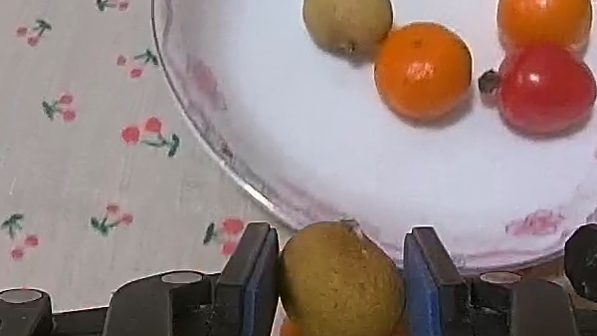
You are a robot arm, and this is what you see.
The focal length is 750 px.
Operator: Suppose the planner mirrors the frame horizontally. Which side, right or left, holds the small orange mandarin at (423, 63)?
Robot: Left.
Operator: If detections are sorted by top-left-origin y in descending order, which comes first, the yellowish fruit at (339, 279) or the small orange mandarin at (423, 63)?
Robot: The yellowish fruit.
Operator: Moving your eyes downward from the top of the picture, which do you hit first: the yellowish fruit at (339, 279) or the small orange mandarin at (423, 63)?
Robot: The small orange mandarin.
